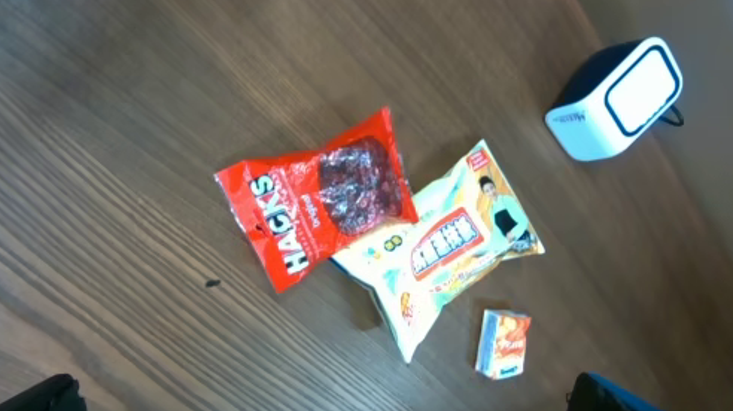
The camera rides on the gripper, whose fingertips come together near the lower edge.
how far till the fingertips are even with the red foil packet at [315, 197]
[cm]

The fingertips would come level with the red foil packet at [315, 197] after a forward move of 30.9 centimeters.

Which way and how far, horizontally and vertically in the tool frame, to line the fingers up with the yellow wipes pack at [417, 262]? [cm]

To center the yellow wipes pack at [417, 262] on the tool axis, the gripper moves 8.7 centimeters to the right and 16.4 centimeters down.

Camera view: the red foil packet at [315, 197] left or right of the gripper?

To center on the red foil packet at [315, 197], the arm must translate left.

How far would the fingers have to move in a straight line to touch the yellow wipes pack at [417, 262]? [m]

The yellow wipes pack at [417, 262] is located 0.385 meters from the end effector's fingertips.

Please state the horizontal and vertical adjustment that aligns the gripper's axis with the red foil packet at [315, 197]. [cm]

To center the red foil packet at [315, 197] on the tool axis, the gripper moves 1.1 centimeters to the left and 8.4 centimeters down.

